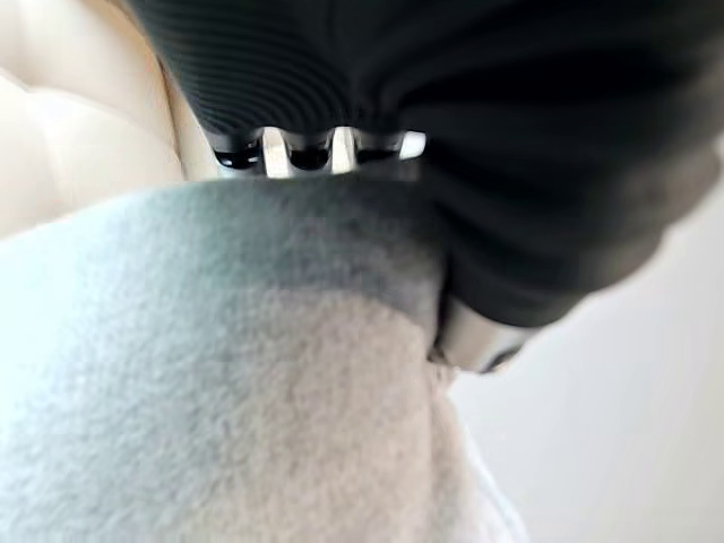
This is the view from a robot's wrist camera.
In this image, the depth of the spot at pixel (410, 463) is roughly 9cm.
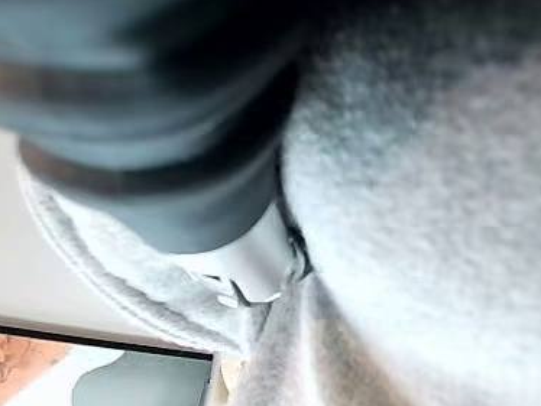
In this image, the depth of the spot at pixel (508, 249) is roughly 7cm.
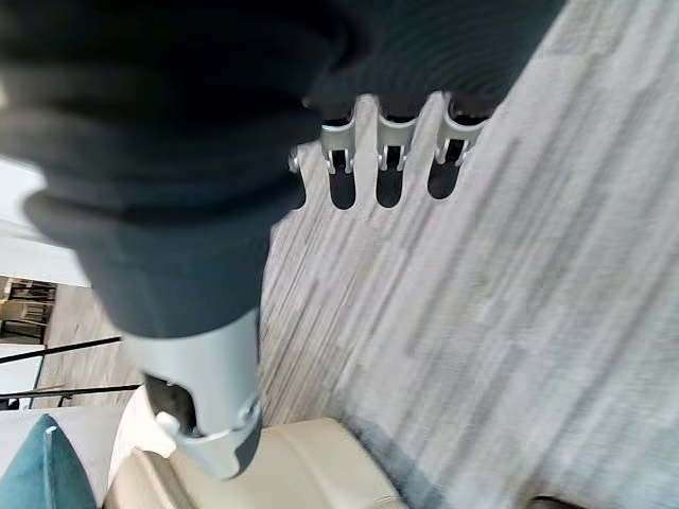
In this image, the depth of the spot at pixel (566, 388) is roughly 50cm.
